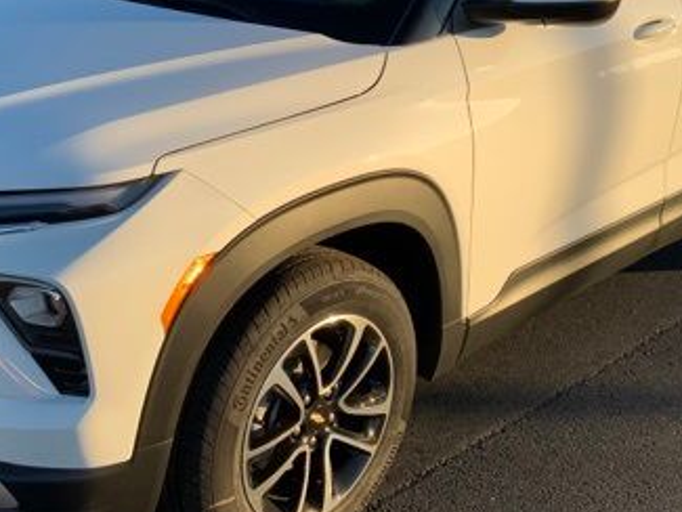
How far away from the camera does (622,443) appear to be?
3.60 m

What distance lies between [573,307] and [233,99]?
2.38 metres

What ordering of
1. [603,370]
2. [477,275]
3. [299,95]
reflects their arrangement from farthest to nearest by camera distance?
[603,370]
[477,275]
[299,95]

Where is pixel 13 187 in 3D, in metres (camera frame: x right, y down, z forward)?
(-0.63, -0.13, 2.22)

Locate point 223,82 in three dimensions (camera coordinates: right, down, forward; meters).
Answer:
(-0.26, -0.39, 2.58)

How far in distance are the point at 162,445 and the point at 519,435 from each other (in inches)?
59.1

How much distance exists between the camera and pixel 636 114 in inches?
142

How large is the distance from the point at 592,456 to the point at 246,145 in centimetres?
165

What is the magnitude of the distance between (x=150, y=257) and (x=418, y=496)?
52.9 inches

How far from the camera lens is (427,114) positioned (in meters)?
2.83

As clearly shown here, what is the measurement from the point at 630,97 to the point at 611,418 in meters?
1.01

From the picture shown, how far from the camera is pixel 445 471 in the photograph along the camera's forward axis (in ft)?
11.1

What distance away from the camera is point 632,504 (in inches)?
129

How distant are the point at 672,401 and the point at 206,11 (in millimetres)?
1972

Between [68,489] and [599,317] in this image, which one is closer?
[68,489]

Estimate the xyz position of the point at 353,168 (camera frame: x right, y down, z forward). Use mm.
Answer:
(28, -197, 2628)

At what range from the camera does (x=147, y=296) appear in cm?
227

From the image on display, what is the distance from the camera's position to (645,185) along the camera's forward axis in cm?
380

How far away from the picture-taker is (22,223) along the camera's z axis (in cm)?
221

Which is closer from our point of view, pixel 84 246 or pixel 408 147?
pixel 84 246

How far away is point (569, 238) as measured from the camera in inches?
138

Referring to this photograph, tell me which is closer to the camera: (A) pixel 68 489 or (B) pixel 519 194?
(A) pixel 68 489

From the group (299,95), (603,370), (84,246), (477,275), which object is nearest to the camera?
(84,246)
